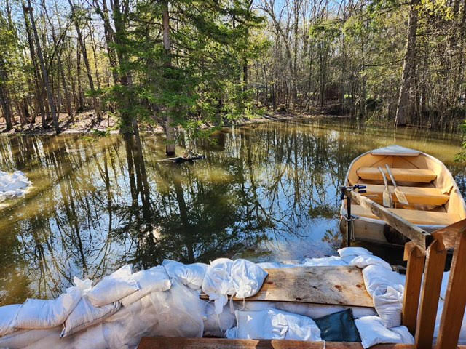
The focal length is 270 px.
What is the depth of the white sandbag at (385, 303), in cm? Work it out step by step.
Opposite edges: (388, 285), (388, 328)
Real size ≈ 37.2 cm
Apparent size = 328 - 285 = 43 px
Depth = focal length × real size / apparent size = 270 × 37.2 / 43 = 233.6 cm
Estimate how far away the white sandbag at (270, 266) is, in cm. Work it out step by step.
Opposite edges: (257, 264), (281, 263)
Real size ≈ 30.6 cm
Apparent size = √((281 - 257)² + (264 - 263)²) = 24 px
Depth = focal length × real size / apparent size = 270 × 30.6 / 24 = 344.2 cm
